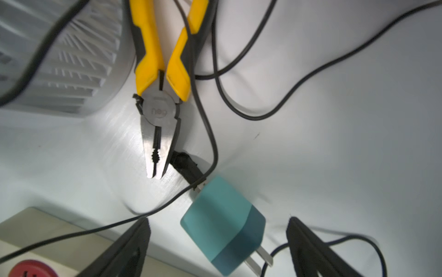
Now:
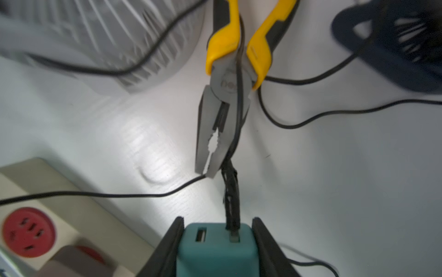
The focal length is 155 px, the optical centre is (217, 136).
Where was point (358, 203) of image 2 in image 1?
[386, 157]
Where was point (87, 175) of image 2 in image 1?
[79, 211]
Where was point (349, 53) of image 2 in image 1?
out of view
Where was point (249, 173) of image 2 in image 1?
[242, 160]
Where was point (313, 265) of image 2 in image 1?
[346, 240]
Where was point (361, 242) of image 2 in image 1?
[401, 201]
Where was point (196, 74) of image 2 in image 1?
hidden
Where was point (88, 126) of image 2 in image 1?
[63, 163]
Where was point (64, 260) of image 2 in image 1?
out of view
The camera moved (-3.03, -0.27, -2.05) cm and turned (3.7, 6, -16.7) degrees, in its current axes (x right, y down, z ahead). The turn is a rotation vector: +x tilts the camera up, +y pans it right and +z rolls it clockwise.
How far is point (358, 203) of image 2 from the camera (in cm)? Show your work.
Same point in image 1: (386, 157)
Lens distortion: small
Without the rotation = (386, 157) rotated by (-3.7, -6, 16.7) degrees = (344, 207)
Disparity in x = 344 − 358 = -14 px
Pixels from centre = 344 − 217 = 127 px
Depth = (focal length × move right − pixels from centre × move ahead) / disparity = (155 × (-3.03) − 127 × (-2.05)) / (-14) = (-469.65 − (-260.35)) / (-14) = -209.3 / (-14) = 15.0 cm
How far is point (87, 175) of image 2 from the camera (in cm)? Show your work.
Same point in image 1: (79, 211)
Lens distortion: small, but non-square pixels can throw off triangulation
Depth by eye ≈ 13.8 cm
